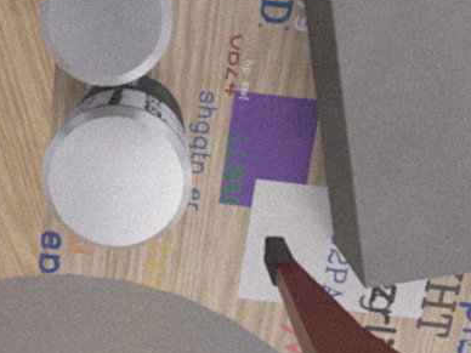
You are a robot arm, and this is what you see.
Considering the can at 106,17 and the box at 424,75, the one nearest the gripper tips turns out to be the can.
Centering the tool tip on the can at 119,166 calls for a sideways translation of 6 mm to the left.
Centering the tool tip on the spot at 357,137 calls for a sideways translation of 112 mm to the right.
